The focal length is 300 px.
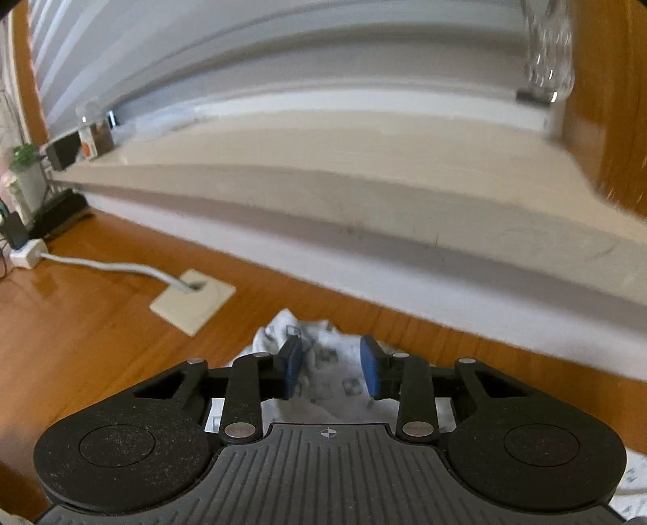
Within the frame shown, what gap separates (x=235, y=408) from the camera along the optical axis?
0.063 m

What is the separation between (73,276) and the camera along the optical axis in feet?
0.991

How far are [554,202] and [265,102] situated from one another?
284 mm

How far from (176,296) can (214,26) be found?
0.883 feet

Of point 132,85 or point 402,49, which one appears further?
point 132,85

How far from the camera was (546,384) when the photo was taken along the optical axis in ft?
0.476

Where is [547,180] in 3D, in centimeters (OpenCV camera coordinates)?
(9.9, -3.9, 11.1)

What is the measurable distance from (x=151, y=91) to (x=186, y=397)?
0.428 meters

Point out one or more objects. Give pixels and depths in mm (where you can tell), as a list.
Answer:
- plate (194,301): 240 mm
- garment (283,323)
- window sill (324,194)

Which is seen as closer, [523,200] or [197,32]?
[523,200]

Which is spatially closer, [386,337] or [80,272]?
[386,337]

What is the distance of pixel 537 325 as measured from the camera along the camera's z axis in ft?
0.569

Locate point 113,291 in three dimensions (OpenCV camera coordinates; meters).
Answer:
(-0.228, 0.026, 0.264)

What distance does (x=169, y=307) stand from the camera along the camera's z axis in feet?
0.780

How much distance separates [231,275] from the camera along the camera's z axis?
0.262 m

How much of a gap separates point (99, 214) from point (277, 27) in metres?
0.469

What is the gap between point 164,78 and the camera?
294mm

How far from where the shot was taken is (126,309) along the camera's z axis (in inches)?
9.47
